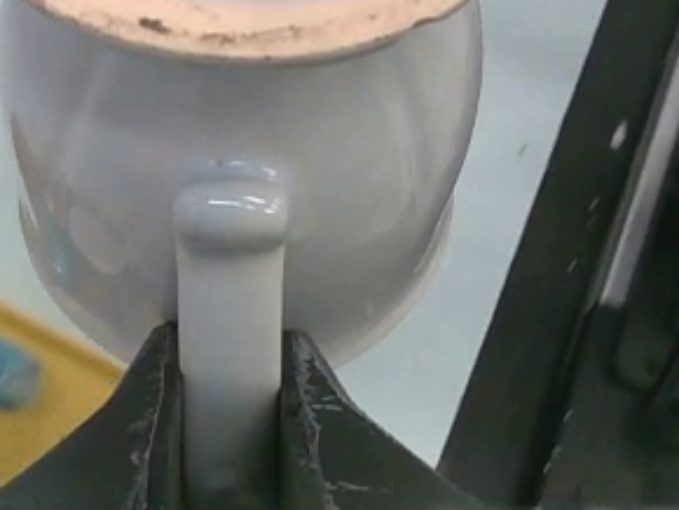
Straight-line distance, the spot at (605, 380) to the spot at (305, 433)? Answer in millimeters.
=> Roughly 321 mm.
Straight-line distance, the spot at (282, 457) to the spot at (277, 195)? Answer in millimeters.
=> Roughly 35 mm.
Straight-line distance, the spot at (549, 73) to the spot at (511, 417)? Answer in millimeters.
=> Roughly 170 mm.
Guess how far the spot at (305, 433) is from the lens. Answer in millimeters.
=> Roughly 102 mm.
